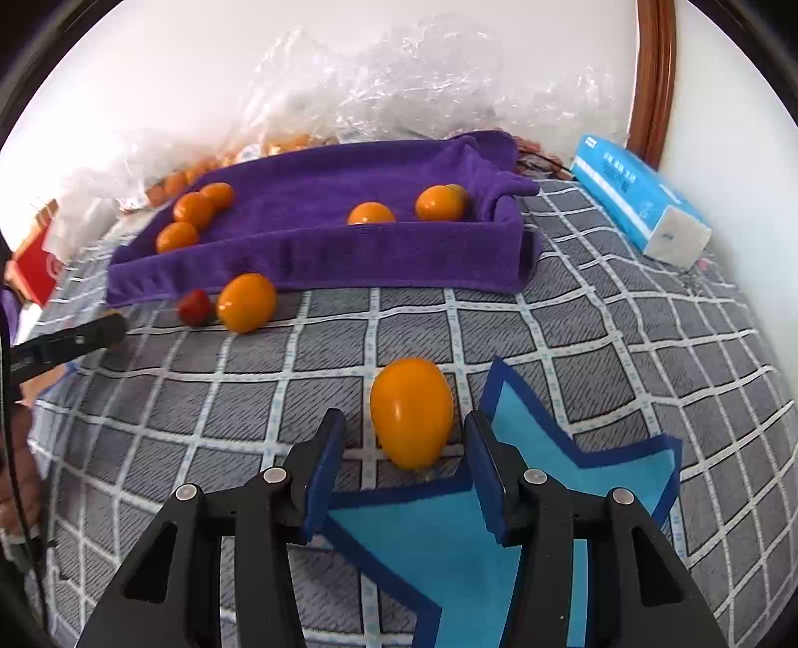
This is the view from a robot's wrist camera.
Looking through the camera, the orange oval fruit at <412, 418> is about 10 centimeters away.
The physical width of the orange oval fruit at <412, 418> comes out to 3 centimeters.
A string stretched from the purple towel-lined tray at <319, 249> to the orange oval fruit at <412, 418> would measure 11 centimeters.
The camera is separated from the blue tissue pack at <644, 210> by 18 centimeters.
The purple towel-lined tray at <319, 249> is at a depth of 16 centimeters.
